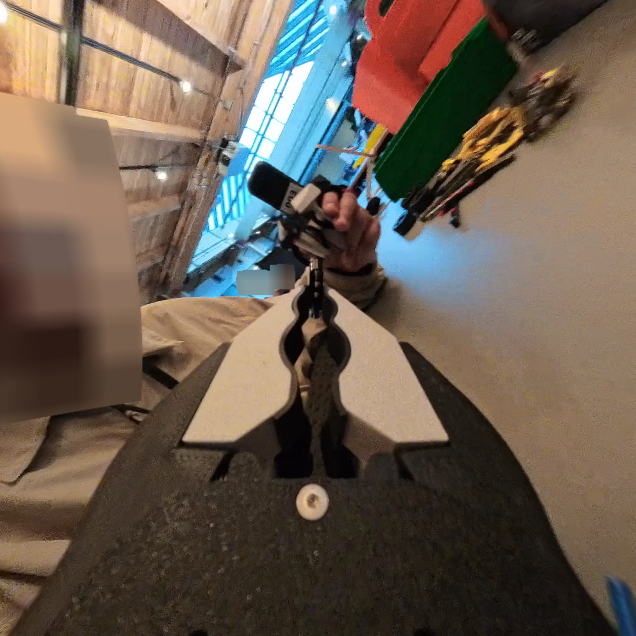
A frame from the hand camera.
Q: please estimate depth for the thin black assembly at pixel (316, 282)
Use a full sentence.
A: The thin black assembly at pixel (316, 282) lies at roughly 141 millimetres from the camera.
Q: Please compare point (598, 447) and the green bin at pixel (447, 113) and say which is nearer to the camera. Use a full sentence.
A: Comparing point (598, 447) and the green bin at pixel (447, 113), the smaller distance from the camera belongs to point (598, 447).
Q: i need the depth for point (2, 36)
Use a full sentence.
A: From the look of it, point (2, 36) is 1944 millimetres from the camera.
